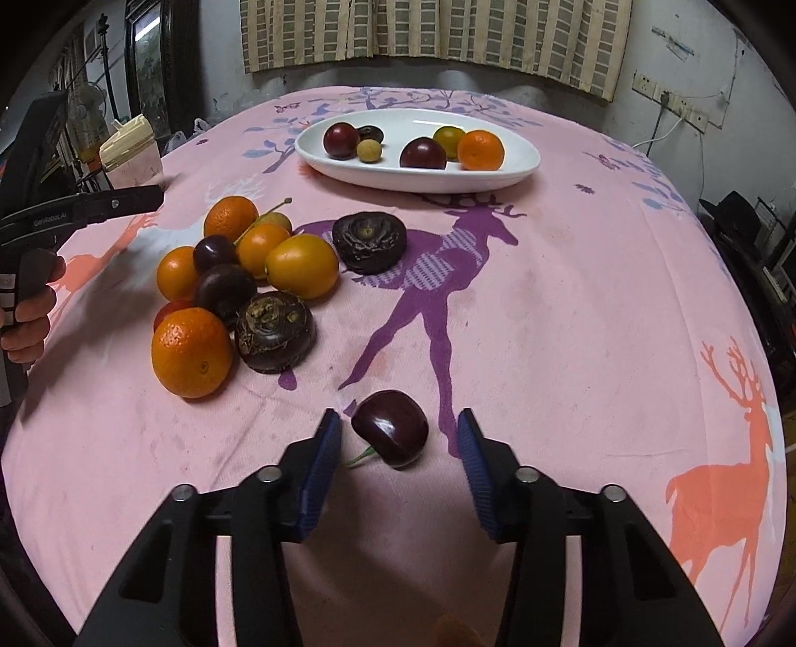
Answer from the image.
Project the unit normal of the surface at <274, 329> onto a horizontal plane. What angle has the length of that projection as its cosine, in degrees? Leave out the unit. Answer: 78
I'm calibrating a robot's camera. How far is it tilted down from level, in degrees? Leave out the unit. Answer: 52
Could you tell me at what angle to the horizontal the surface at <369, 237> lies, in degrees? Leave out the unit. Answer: 14
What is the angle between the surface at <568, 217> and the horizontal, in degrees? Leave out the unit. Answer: 0
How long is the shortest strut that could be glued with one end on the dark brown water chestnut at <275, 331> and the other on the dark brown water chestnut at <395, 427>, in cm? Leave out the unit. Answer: 4.2
